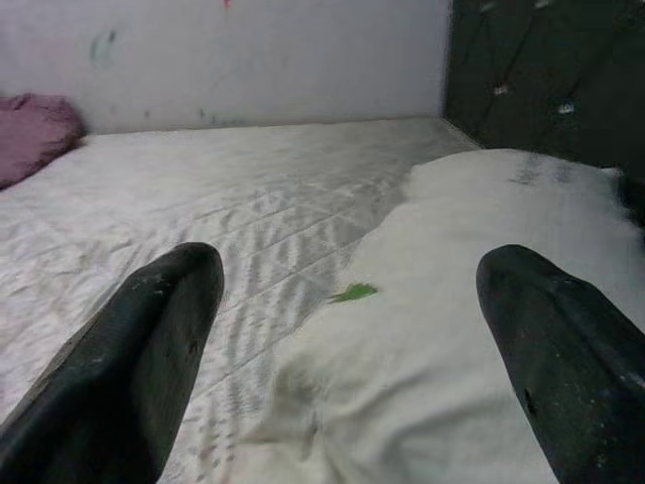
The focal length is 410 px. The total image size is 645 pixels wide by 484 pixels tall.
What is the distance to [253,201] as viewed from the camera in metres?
0.885

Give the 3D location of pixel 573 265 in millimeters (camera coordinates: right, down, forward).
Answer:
(217, 21, 356)

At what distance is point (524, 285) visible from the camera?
0.080 metres

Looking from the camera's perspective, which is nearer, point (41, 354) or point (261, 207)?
point (41, 354)

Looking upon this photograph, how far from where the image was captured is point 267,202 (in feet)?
2.881

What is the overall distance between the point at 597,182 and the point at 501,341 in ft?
1.902

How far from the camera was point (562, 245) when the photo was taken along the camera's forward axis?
14.91 inches

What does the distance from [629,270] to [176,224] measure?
0.716m

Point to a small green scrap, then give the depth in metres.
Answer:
(353, 292), 0.383 metres

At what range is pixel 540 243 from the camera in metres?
0.379

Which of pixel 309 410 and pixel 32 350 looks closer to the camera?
pixel 309 410

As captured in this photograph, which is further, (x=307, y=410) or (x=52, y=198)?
(x=52, y=198)

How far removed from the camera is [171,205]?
87.9 cm

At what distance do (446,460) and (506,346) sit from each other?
23.7 centimetres

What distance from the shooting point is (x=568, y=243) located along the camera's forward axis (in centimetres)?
38.3

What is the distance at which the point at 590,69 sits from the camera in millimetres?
684

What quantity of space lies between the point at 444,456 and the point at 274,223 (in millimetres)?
571

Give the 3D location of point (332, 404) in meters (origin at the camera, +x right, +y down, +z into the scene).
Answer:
(0.006, 0.134, 0.337)
